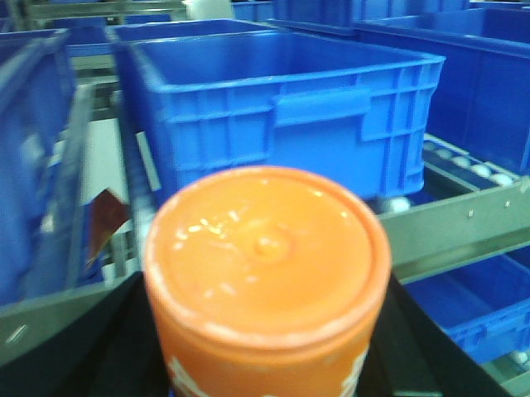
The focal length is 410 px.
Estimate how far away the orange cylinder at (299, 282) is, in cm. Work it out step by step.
Physical span: about 4.7 cm
Edges: (146, 282), (387, 282)
Span in the image = 387 - 146 = 241 px
Distance = focal length * physical span / span in the image = 410 * 4.7 / 241 = 8.0 cm
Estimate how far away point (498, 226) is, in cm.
51.7
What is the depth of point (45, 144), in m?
0.56
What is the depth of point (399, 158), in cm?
50.5
